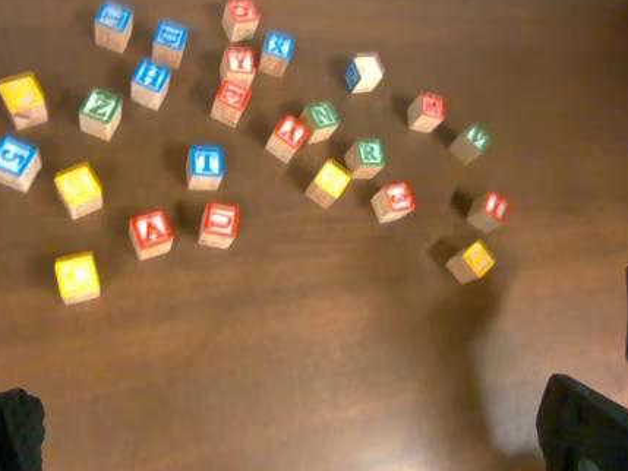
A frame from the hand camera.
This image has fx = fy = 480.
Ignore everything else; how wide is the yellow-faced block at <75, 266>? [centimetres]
3.1 centimeters
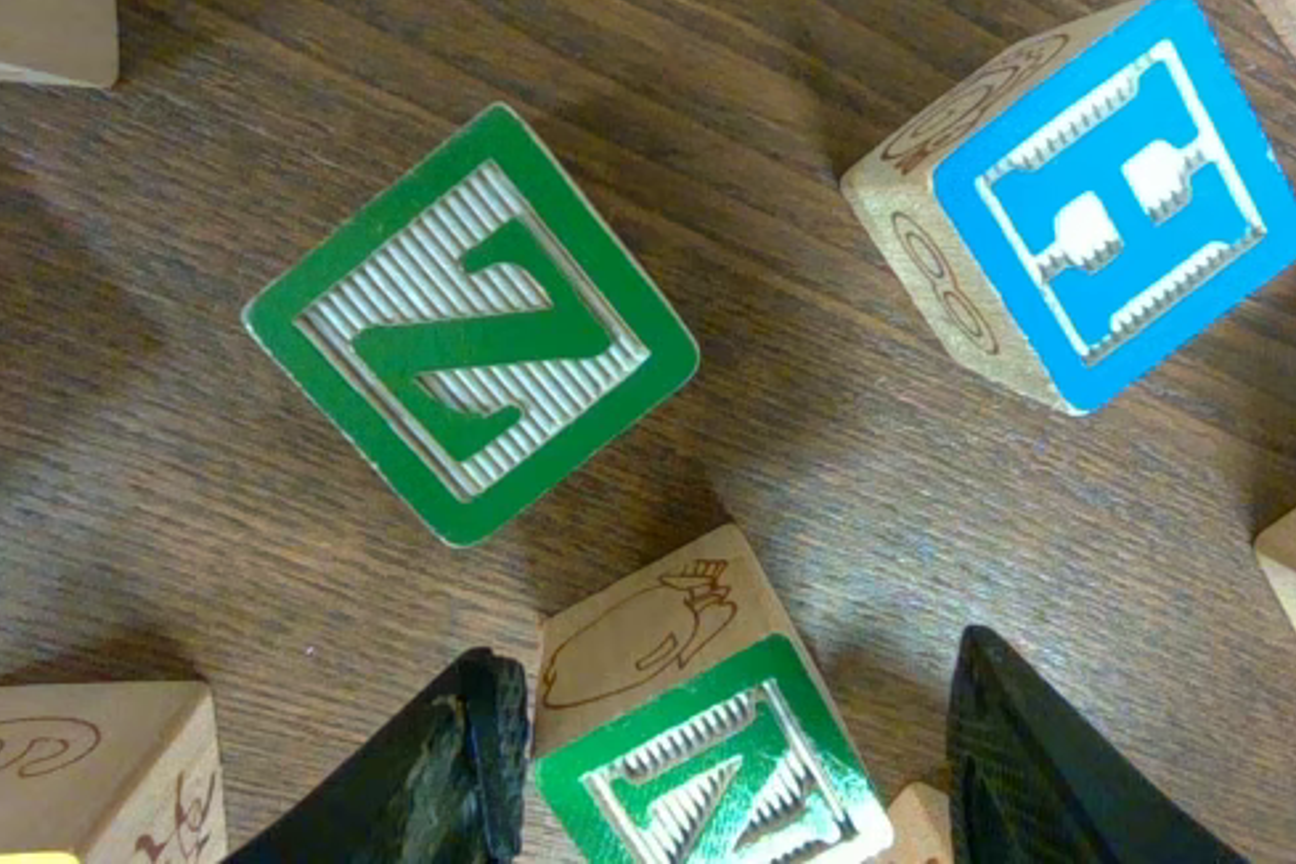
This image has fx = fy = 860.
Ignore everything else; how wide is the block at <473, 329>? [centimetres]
3.0 centimeters
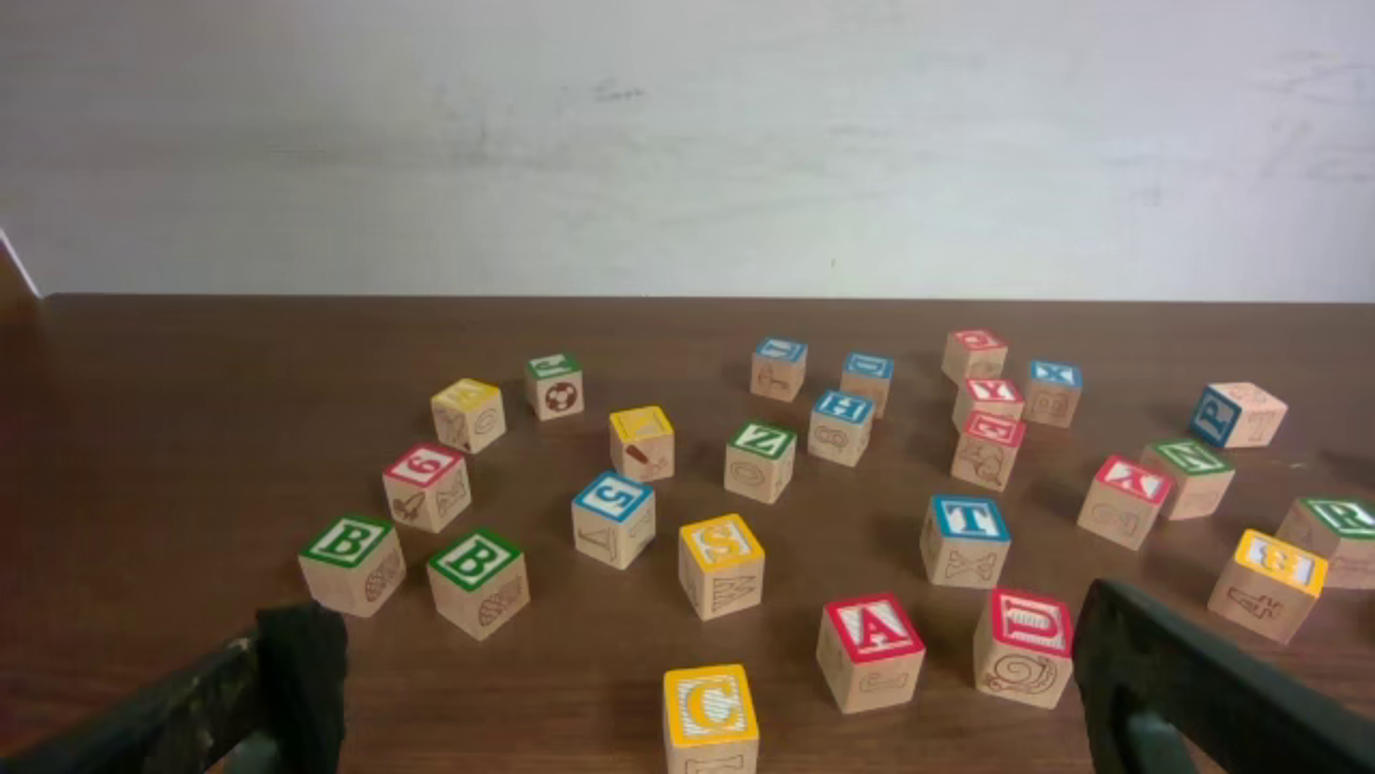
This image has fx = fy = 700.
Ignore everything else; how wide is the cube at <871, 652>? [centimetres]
4.1 centimeters
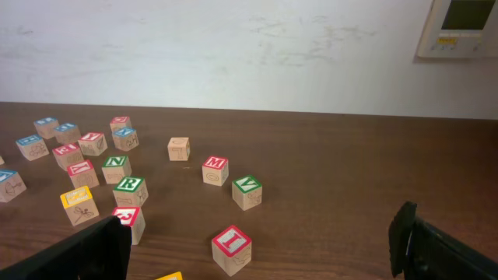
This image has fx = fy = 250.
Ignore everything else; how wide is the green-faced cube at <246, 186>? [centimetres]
4.4 centimeters
